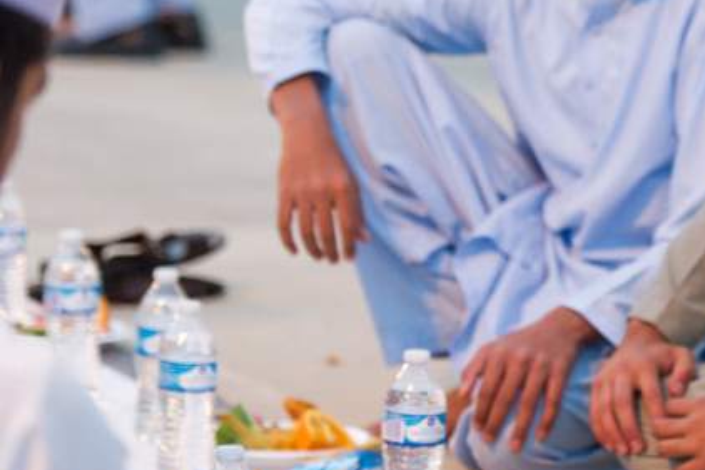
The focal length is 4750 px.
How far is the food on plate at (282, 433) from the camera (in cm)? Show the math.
Opposite edges: (216, 432), (352, 432)
Real size: about 24.9 cm
Apparent size = 352 - 216 = 136 px
Depth = focal length * real size / apparent size = 4750 * 24.9 / 136 = 869.7 cm
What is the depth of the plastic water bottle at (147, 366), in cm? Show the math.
Opposite edges: (169, 266), (135, 435)
Real size: about 32.2 cm
Apparent size = sqrt((169 - 135)^2 + (435 - 266)^2) = 172 px
Depth = focal length * real size / apparent size = 4750 * 32.2 / 172 = 889.2 cm
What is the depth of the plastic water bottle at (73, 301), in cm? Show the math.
Opposite edges: (79, 232), (79, 377)
Real size: about 28.8 cm
Apparent size = 377 - 232 = 145 px
Depth = focal length * real size / apparent size = 4750 * 28.8 / 145 = 943.4 cm
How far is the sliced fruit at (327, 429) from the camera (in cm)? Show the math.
Opposite edges: (292, 439), (354, 439)
Real size: about 11.3 cm
Apparent size = 354 - 292 = 62 px
Depth = focal length * real size / apparent size = 4750 * 11.3 / 62 = 865.7 cm
